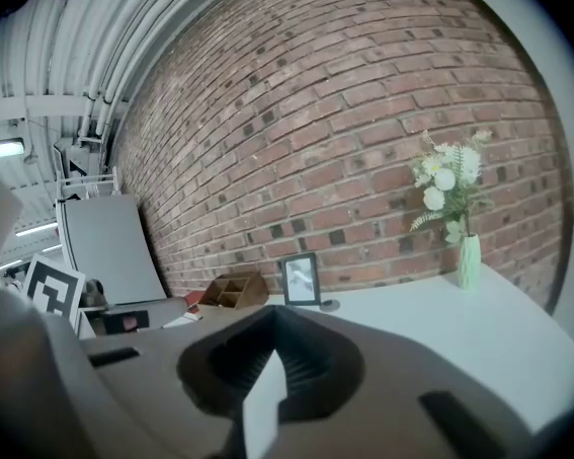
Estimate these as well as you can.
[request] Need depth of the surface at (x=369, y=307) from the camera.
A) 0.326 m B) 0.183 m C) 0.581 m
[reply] A
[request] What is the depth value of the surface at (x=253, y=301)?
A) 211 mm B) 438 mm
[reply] B
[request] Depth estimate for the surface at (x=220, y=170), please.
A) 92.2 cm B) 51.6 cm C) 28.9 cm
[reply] B
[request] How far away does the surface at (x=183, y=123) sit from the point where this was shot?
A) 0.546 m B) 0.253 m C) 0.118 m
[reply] A
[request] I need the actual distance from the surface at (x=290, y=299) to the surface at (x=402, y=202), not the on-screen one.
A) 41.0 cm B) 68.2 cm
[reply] A
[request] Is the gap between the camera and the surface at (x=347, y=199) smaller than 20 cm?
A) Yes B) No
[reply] B
